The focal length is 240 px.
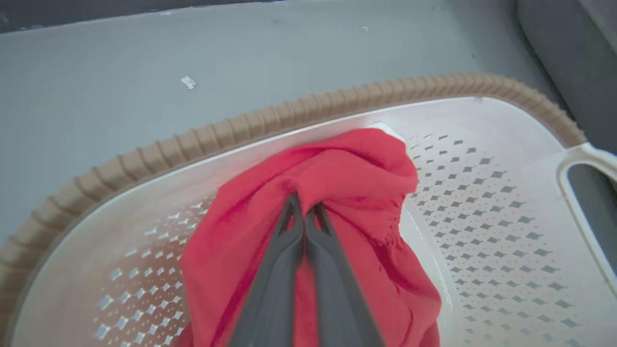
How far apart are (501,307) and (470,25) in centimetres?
42.1

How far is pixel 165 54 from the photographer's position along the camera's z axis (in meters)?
0.252

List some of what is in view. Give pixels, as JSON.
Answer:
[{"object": "clothing", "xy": [347, 164]}]

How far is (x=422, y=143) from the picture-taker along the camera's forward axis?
0.158 metres

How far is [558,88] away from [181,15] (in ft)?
1.669

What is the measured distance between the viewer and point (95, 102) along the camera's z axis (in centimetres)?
22.4

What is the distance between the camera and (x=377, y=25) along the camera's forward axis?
13.04 inches

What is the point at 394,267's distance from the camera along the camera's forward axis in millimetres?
130

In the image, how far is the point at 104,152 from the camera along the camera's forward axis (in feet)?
0.698

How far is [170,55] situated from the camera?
25.3 centimetres

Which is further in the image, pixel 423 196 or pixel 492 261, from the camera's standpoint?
pixel 423 196

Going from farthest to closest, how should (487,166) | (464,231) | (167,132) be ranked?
(167,132) > (464,231) > (487,166)

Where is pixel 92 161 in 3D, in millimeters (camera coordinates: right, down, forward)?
(-194, -7, 208)

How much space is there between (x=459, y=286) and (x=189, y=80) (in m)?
0.323

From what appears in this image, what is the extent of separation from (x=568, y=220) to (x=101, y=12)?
44.1cm

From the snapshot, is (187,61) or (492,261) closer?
(492,261)

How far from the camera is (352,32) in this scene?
0.317m

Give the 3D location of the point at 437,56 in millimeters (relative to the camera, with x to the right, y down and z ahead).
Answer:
(192, -164, 341)
